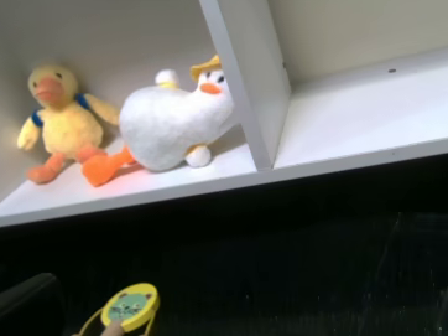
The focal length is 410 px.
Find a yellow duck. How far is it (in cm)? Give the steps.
Position in the image: (64, 122)
Opposite edges: (26, 120), (101, 134)
Size in pixels = sqrt((101 - 26)^2 + (134 - 120)^2) = 76 px
Actual size: about 8.6 cm
Distance = focal length * actual size / size in pixels = 410 * 8.6 / 76 = 46.4 cm
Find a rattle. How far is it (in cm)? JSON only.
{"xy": [130, 308], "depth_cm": 34.3}
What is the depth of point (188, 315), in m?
0.337
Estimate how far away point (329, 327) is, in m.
0.286
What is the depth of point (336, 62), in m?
0.470
